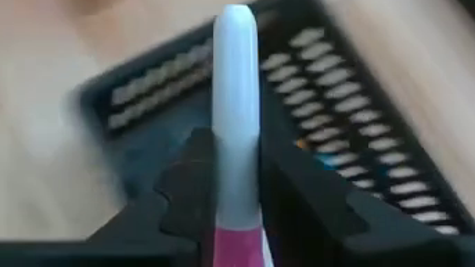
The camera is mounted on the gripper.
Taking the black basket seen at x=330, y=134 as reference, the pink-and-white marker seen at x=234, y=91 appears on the left side in the photo.
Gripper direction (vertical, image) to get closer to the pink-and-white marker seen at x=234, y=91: up.
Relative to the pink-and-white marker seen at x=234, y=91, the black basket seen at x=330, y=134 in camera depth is farther.
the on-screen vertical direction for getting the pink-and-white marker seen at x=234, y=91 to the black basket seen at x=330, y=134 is down
